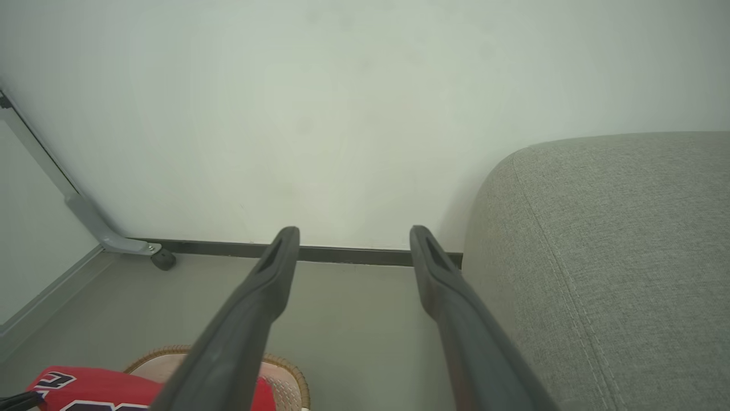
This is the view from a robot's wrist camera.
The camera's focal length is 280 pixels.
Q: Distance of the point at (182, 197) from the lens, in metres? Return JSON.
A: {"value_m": 0.668}
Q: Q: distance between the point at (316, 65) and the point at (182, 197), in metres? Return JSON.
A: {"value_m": 0.475}
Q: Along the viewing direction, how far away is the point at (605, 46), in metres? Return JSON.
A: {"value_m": 0.324}
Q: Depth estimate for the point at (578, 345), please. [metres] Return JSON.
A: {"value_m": 0.171}
